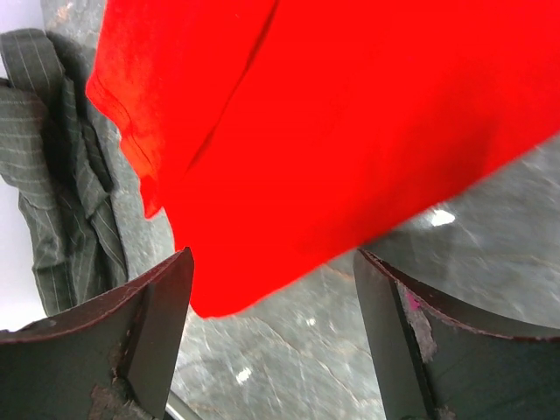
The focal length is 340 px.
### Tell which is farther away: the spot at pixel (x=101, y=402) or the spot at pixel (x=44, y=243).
The spot at pixel (x=44, y=243)

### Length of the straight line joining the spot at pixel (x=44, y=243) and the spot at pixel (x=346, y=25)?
32.0 centimetres

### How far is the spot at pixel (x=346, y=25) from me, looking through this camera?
12.8 centimetres

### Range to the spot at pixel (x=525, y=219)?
10.8 centimetres

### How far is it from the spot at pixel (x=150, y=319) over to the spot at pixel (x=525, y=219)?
12.0 centimetres

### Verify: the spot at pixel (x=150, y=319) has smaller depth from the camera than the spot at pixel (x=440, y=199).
Yes

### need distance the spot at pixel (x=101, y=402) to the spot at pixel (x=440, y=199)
11.8 centimetres

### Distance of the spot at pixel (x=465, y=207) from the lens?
11.8 centimetres

